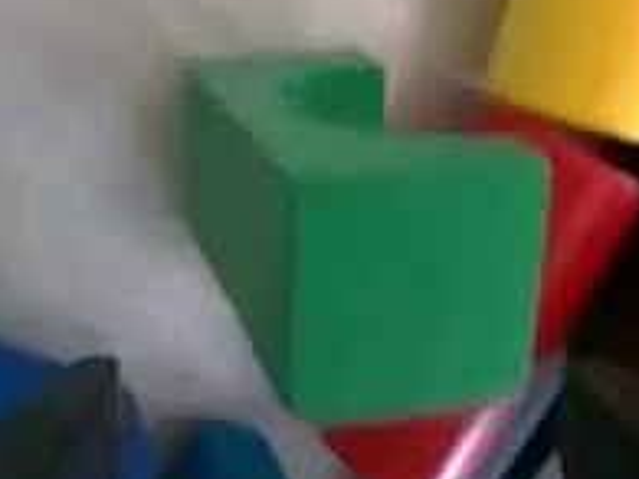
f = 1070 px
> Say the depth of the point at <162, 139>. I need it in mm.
~171 millimeters
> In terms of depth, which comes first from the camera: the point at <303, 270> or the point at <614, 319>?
The point at <303, 270>
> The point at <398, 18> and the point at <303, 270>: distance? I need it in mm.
~65 millimeters
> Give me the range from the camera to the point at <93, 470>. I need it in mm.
~87 millimeters
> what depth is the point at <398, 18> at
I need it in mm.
~176 millimeters
